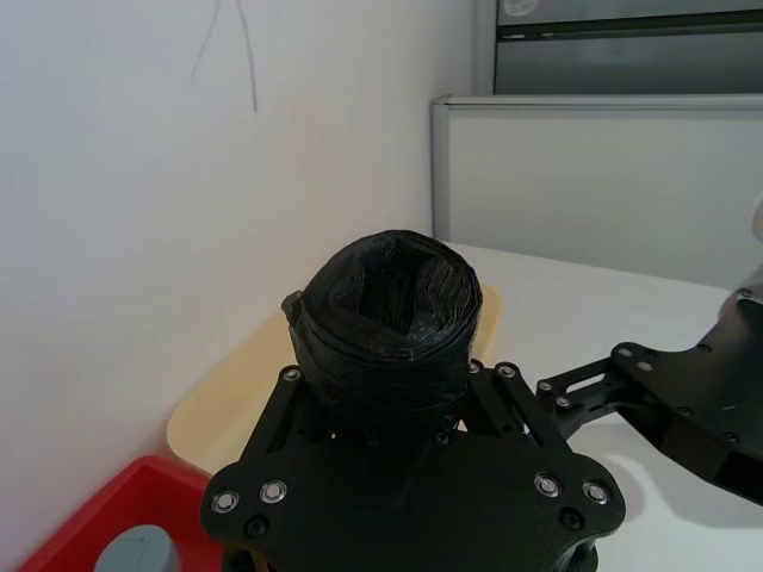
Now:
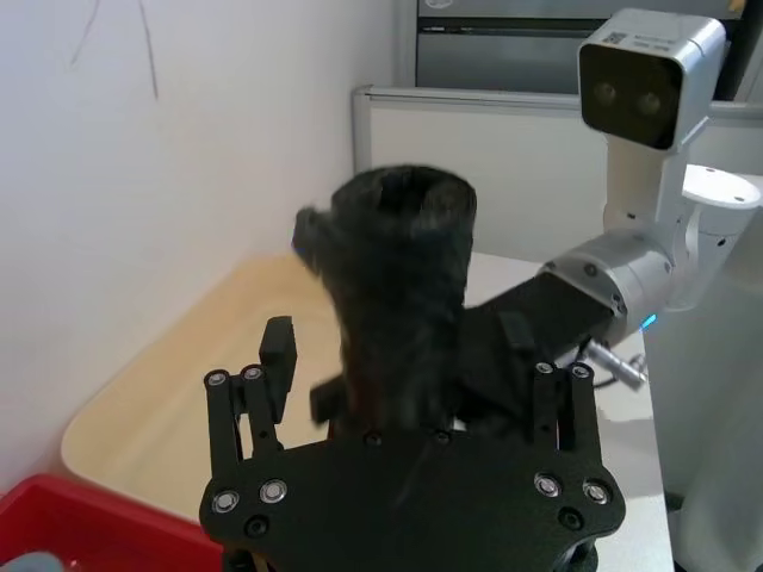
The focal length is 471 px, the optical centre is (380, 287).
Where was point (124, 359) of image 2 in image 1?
[220, 354]
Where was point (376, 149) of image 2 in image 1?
[453, 158]
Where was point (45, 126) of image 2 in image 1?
[163, 140]
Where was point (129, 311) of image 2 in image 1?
[225, 310]
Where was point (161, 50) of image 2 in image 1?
[260, 68]
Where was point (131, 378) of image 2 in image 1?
[225, 372]
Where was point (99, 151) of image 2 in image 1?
[205, 162]
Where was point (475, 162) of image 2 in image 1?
[555, 168]
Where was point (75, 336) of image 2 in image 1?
[180, 331]
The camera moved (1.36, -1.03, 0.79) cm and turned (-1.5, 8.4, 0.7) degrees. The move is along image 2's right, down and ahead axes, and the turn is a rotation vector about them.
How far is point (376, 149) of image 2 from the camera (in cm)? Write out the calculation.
Same point in image 1: (453, 158)
Lens distortion: small
With the camera's turn undone = (453, 158) rotated by (1.5, -8.4, -0.7) degrees = (382, 146)
Shift in x = 382 − 376 = 6 px, too small to triangulate
Estimated depth ≈ 94.5 cm
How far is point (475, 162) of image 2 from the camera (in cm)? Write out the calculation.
Same point in image 1: (555, 168)
Lens distortion: small
With the camera's turn undone = (555, 168) rotated by (1.5, -8.4, -0.7) degrees = (479, 158)
Shift in x = 479 − 475 = 4 px, too small to triangulate
Estimated depth ≈ 90.4 cm
